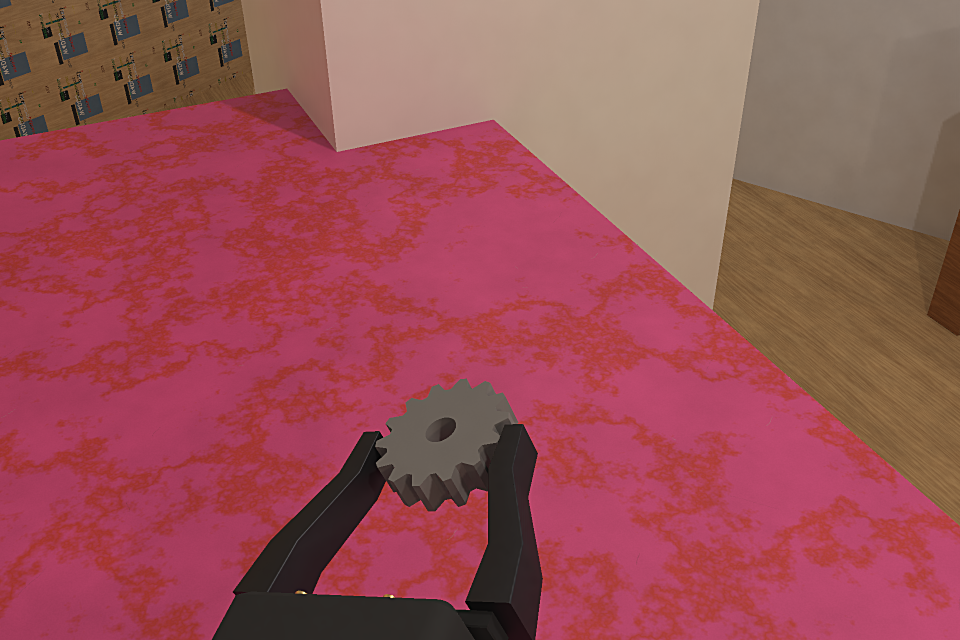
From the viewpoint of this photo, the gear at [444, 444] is 369 millimetres away.
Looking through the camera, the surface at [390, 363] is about 653 millimetres away.
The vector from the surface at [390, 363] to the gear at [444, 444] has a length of 288 millimetres.
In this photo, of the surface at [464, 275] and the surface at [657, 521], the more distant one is the surface at [464, 275].
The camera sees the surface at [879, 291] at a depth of 2125 millimetres.
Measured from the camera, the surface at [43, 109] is 2656 millimetres away.
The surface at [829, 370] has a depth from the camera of 1908 millimetres.
